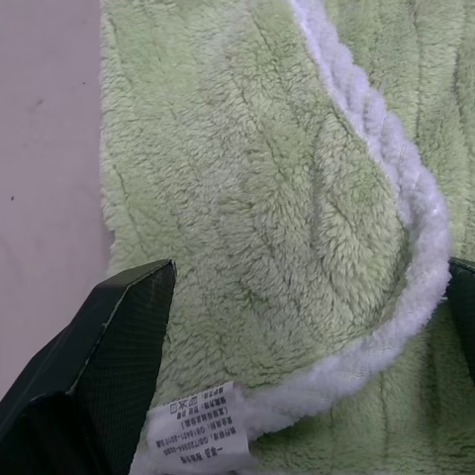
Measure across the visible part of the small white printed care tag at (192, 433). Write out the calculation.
Actual span: about 2.1 cm
Endpoints: (147, 444), (242, 423)
Span in pixels = sqrt((242 - 147)^2 + (444 - 423)^2) = 97 px
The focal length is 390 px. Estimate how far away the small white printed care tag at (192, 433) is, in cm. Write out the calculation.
Distance from the camera = focal length * actual span / span in pixels = 390 * 2.1 / 97 = 8.4 cm
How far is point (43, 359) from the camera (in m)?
0.06
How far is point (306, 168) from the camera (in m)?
0.10
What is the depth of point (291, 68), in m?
0.11
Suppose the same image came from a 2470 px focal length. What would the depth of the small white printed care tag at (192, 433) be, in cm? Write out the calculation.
Distance from the camera = focal length * actual span / span in pixels = 2470 * 2.1 / 97 = 53.5 cm
